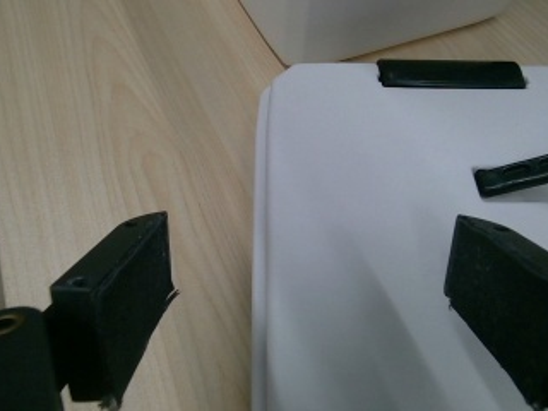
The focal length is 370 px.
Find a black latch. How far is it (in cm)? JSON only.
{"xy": [449, 74], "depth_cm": 17.3}
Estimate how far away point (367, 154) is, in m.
0.151
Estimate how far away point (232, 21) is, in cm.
23.1
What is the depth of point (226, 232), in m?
0.164
